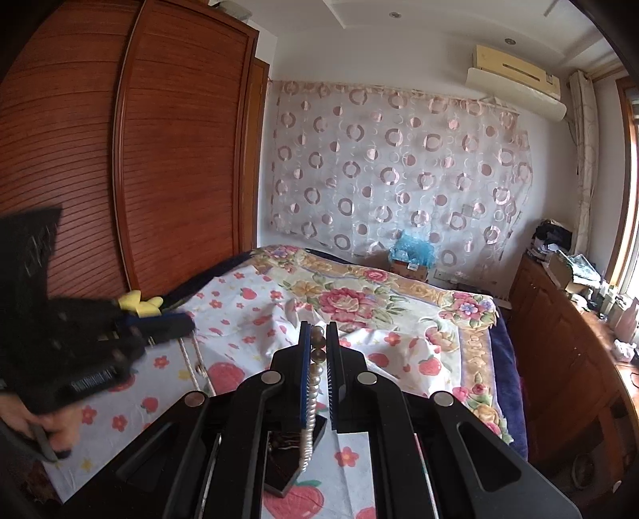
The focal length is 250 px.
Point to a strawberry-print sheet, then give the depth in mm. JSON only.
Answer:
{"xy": [239, 315], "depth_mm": 916}

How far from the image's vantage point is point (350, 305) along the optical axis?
3.725ft

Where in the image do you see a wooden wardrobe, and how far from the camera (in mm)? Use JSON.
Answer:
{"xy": [167, 159], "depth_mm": 803}

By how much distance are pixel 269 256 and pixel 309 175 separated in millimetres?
1005

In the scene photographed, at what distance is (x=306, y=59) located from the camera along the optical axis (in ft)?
5.351

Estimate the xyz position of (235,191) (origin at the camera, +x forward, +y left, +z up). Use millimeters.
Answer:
(1263, 457, 428)

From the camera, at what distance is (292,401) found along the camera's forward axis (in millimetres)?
72

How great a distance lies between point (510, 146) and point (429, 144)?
0.697 metres

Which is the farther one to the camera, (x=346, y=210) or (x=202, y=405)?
(x=346, y=210)

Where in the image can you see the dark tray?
(285, 475)

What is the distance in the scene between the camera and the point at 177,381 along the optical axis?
363 mm

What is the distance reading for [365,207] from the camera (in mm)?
1984

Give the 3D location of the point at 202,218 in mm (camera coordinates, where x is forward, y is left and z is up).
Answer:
(1106, 573, 249)

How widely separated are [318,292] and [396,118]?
1.481 m

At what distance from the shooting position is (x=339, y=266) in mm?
1453

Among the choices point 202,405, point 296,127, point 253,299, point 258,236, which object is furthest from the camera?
point 258,236

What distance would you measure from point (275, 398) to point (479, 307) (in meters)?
1.354

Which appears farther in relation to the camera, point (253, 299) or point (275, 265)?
point (275, 265)

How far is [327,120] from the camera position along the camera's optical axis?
70.97 inches

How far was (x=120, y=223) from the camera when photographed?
678 millimetres
